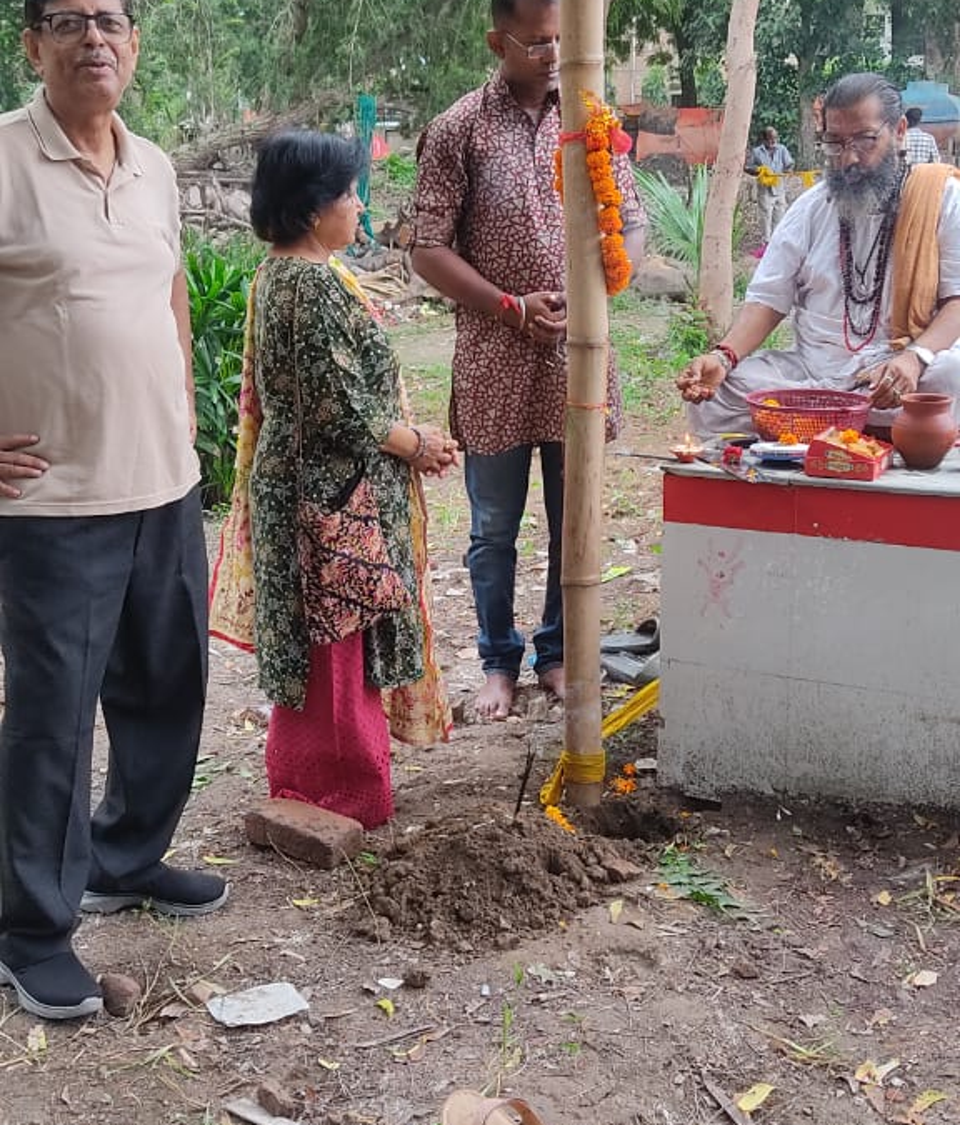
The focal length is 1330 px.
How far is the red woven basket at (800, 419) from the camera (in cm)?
394.9
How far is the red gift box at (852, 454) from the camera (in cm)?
351.6
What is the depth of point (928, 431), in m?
3.656
